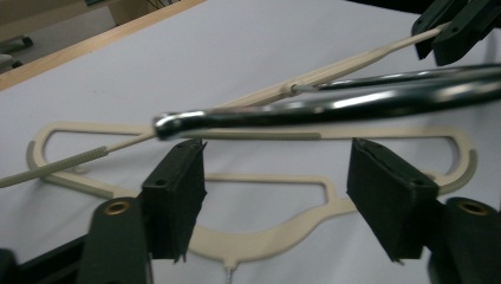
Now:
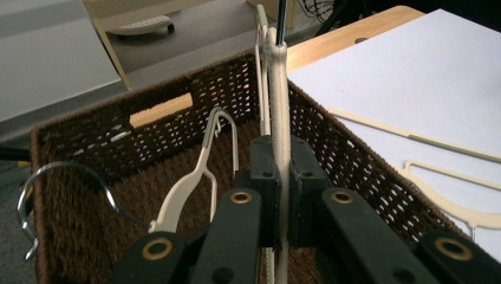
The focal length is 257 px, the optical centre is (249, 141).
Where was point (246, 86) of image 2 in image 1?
out of view
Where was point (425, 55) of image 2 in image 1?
[226, 26]
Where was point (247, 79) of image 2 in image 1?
out of view
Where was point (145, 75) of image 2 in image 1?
out of view
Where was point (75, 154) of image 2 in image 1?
out of view
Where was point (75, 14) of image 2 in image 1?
out of view
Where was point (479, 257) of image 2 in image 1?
on the gripper
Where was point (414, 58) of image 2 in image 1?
[211, 32]
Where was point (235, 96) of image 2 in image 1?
out of view
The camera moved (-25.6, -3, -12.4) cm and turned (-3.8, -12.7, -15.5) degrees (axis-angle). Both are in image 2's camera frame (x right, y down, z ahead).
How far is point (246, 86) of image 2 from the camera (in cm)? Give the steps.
Same point in image 1: out of view, so can't triangulate
Depth by eye ≈ 36.8 cm
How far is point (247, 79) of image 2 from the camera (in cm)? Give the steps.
Same point in image 1: out of view, so can't triangulate
Depth by eye ≈ 35.9 cm
